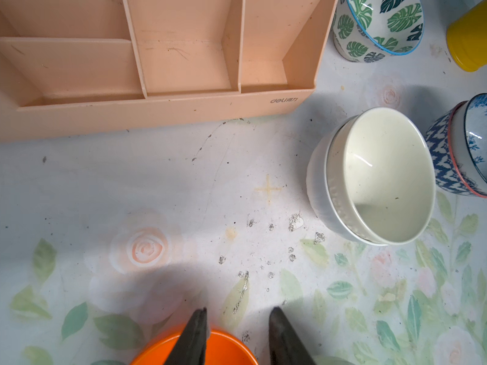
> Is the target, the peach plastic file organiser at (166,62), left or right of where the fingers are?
left
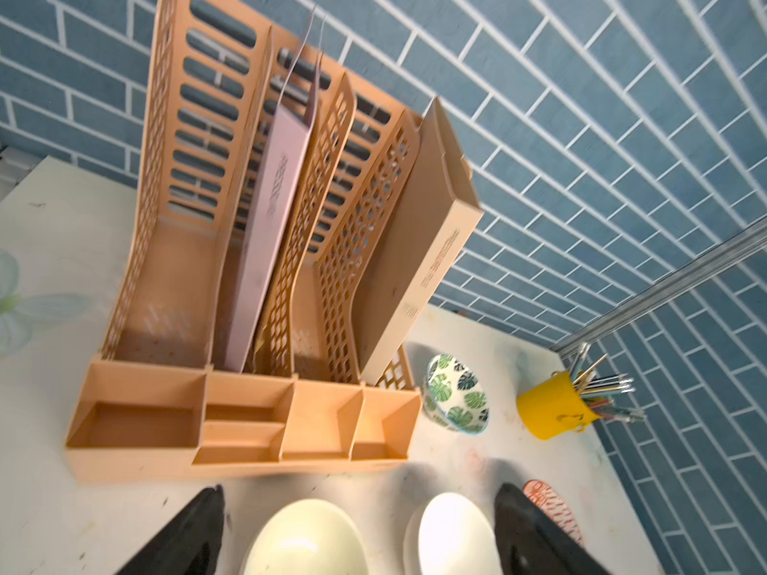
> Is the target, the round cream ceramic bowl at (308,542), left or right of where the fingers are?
left
